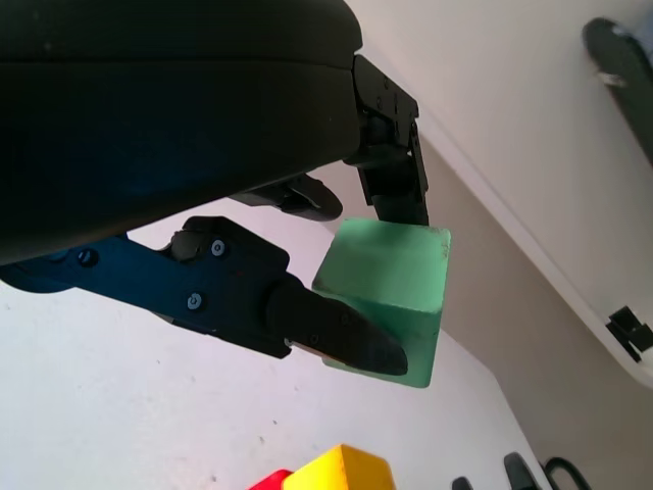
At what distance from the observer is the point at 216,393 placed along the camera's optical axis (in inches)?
11.10

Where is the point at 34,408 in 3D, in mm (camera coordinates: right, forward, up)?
(-150, 204, -86)

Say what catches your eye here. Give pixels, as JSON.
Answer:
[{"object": "green block", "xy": [386, 286]}]

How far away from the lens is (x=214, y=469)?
24.8 centimetres

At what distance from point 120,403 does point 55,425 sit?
0.112 ft

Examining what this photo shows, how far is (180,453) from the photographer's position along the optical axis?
239 mm

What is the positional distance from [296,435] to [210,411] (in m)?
0.08

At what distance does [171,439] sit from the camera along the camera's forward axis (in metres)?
0.24

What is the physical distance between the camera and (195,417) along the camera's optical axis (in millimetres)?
260

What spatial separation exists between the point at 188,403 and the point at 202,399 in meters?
0.01

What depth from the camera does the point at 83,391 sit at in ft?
0.74

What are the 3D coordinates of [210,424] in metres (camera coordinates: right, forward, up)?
(-0.076, 0.265, -0.121)

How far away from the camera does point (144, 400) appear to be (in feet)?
0.80

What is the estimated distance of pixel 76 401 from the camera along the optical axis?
0.718 feet

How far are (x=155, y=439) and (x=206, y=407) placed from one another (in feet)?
0.13
